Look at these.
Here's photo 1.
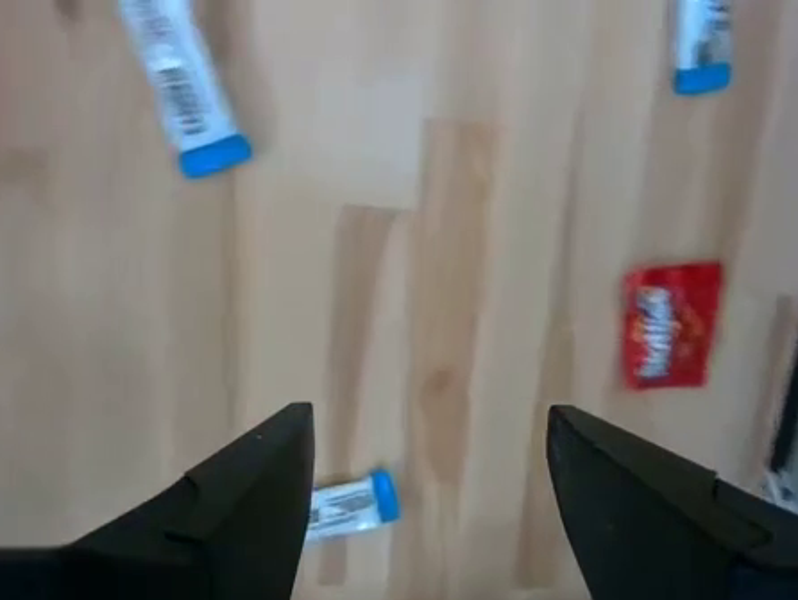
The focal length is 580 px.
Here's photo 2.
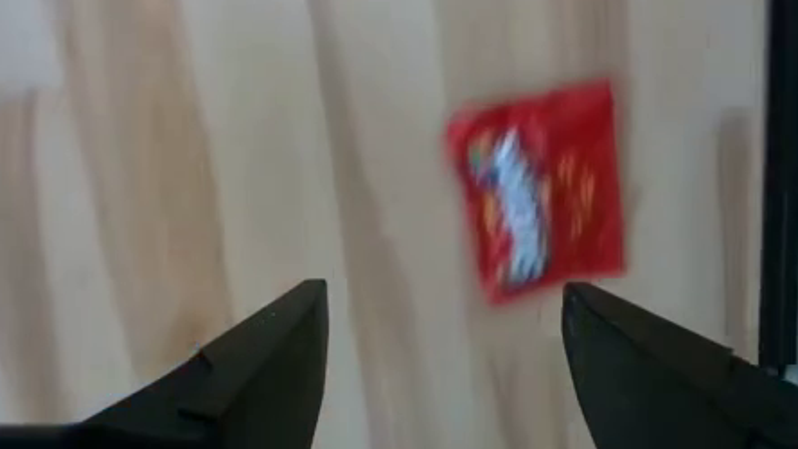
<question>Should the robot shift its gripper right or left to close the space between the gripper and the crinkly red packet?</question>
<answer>Right.</answer>
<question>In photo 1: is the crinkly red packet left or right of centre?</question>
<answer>Right.</answer>
